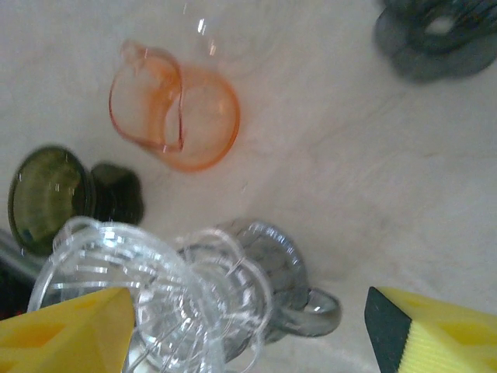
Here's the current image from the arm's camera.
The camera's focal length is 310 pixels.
Prompt: For an arm entering from the right edge of the camera's view, which of the orange pitcher or the dark green dripper is first in line?
Response: the orange pitcher

Prompt: Which side of the orange pitcher is the midpoint between the orange pitcher and the dark green dripper, left or right?
Response: left

Prompt: In a coordinate system for this image where y increases upward, would the orange pitcher get a lower y value than the dark green dripper?
Response: no

